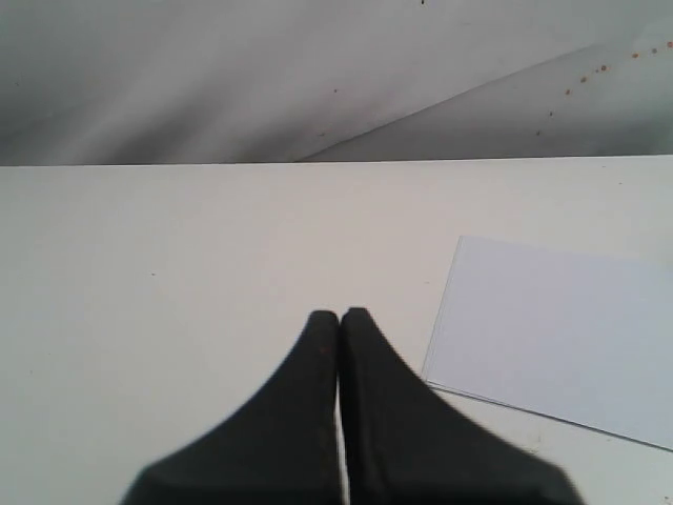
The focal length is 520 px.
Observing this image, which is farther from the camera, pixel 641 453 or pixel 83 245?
pixel 83 245

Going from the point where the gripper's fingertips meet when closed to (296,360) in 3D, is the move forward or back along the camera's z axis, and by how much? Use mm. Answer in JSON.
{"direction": "back", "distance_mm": 28}

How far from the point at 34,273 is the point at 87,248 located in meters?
0.055

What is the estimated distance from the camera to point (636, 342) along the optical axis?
0.410 metres

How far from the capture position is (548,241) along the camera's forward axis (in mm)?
538

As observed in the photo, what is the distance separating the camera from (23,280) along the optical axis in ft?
1.682

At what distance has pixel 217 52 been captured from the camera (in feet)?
2.445

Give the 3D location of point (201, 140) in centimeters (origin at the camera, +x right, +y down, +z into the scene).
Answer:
(-21.9, -14.5, 85.1)

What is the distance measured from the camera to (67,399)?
0.387 meters

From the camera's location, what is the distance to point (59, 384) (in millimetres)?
399

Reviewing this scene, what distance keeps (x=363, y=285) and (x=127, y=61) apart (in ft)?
1.663

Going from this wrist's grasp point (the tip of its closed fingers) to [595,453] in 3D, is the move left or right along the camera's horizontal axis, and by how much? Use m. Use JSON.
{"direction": "right", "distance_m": 0.164}

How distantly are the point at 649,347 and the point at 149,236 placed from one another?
48.8 cm

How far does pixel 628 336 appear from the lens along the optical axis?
0.416 metres

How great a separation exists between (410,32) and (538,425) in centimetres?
57.4

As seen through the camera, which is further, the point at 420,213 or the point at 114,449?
the point at 420,213

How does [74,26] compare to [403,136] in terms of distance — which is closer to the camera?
[74,26]

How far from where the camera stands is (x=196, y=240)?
0.566 meters

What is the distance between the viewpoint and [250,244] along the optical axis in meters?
0.557

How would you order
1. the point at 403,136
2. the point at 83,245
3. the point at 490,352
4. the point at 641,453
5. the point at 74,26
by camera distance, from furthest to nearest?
the point at 403,136, the point at 74,26, the point at 83,245, the point at 490,352, the point at 641,453

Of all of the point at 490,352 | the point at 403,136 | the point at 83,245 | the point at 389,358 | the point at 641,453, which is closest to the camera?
the point at 389,358

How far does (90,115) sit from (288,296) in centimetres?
52.3

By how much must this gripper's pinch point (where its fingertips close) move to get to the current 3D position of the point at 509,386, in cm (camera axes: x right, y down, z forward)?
(12.5, 8.2, 25.7)

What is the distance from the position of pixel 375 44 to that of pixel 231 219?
349mm

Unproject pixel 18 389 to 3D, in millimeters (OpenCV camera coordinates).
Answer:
(-239, 121, 396)

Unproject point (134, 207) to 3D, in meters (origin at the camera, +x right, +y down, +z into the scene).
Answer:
(-0.244, -0.026, 0.632)

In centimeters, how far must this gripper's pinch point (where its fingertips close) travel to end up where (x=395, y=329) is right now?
32.2
